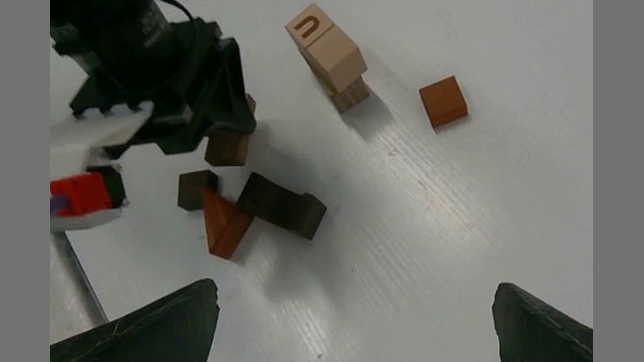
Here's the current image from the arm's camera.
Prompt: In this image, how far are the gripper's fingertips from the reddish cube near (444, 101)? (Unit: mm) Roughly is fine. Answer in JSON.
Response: {"estimate_mm": 262}

